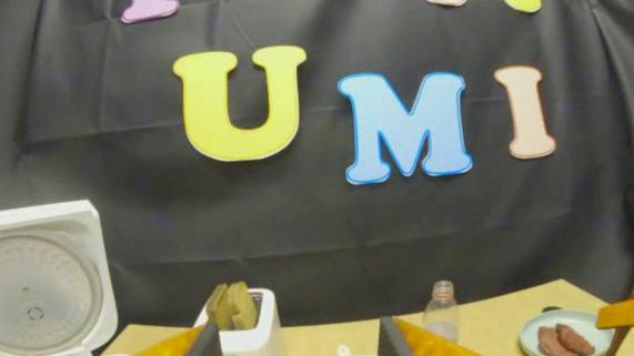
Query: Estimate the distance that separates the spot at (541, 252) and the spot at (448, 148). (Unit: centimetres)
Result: 53.4
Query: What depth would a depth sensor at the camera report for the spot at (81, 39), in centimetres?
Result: 84.9
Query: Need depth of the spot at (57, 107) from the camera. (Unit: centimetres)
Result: 84.4
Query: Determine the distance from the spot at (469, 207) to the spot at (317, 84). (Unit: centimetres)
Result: 59.5
